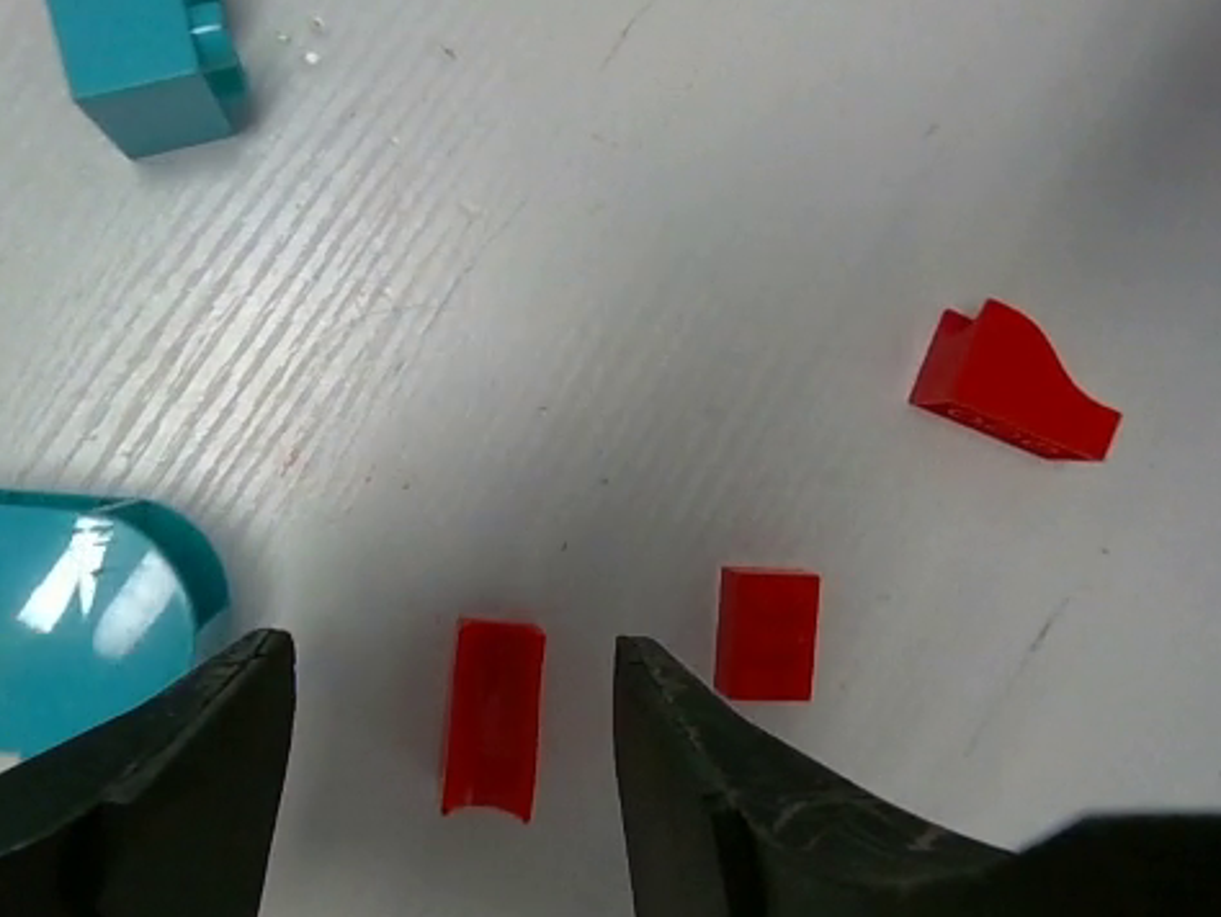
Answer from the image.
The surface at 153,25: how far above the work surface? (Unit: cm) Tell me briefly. It's 3.1 centimeters up.
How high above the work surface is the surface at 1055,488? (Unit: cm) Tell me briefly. It's 0.0 centimeters up.
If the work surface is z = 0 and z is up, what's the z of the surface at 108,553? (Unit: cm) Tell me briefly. Its height is 3.1 centimeters.
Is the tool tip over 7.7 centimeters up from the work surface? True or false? False
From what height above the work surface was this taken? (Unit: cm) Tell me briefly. The camera is at 18.7 centimeters.
